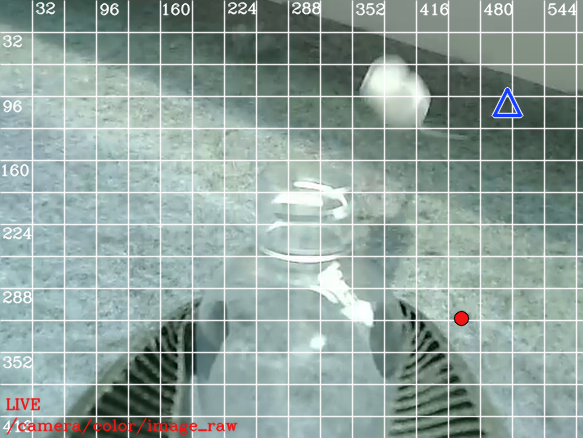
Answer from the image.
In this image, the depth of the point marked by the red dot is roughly 23 cm.
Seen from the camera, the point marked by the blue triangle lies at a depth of 36 cm.
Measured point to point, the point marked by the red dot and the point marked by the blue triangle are 20 cm apart.
